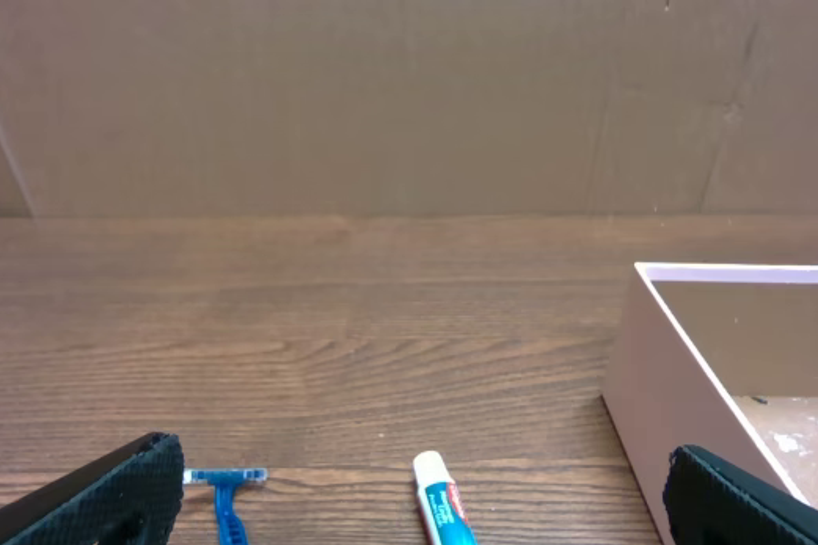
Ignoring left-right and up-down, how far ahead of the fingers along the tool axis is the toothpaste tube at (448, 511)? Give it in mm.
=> 101
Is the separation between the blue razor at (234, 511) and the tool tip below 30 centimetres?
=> Yes.
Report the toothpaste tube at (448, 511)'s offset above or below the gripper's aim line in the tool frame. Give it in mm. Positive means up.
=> -134
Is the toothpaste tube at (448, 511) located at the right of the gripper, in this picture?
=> Yes.
